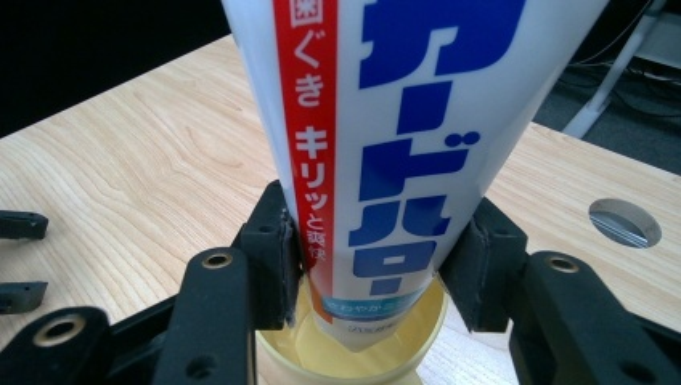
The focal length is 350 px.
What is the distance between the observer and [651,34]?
1174 millimetres

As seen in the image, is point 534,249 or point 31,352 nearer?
point 31,352

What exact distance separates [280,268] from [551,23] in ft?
0.203

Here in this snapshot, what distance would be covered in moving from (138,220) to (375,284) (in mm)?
286

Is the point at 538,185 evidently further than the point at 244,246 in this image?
Yes

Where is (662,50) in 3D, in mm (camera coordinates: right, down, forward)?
(1096, -482, 1181)

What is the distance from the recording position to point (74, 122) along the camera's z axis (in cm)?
40.5

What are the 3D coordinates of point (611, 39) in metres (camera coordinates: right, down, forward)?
(1.157, -0.653, 1.477)

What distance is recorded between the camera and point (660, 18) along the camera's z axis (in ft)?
3.732

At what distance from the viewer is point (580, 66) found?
1.635 metres

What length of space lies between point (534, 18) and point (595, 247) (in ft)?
0.955

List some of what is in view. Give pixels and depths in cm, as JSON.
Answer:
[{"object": "toothpaste tube", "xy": [402, 137], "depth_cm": 4.9}]

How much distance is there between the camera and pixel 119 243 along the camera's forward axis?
288mm

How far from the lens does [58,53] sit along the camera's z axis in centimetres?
58.7

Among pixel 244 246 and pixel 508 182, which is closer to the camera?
pixel 244 246

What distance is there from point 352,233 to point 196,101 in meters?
0.414

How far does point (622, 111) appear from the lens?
1.483 meters

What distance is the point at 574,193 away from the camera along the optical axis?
301 millimetres
